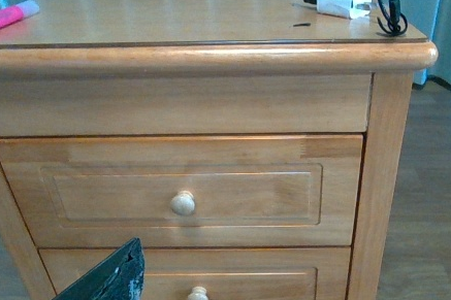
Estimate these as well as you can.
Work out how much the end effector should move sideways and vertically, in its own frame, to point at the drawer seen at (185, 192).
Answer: left by 10.0 centimeters and down by 18.1 centimeters
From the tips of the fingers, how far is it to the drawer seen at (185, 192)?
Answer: 34.9 centimeters
